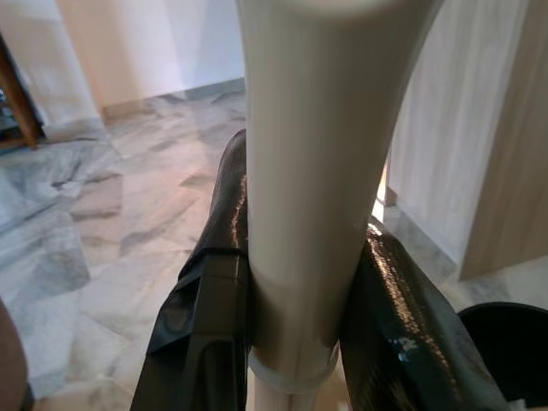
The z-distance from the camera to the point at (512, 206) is 93.5 centimetres.
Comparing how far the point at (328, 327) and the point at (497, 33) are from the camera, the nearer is the point at (328, 327).
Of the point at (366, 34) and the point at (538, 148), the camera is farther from the point at (538, 148).
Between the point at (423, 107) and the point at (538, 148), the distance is 27.2 centimetres.
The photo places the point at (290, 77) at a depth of 6.0 centimetres.
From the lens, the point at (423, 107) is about 99.8 centimetres away.
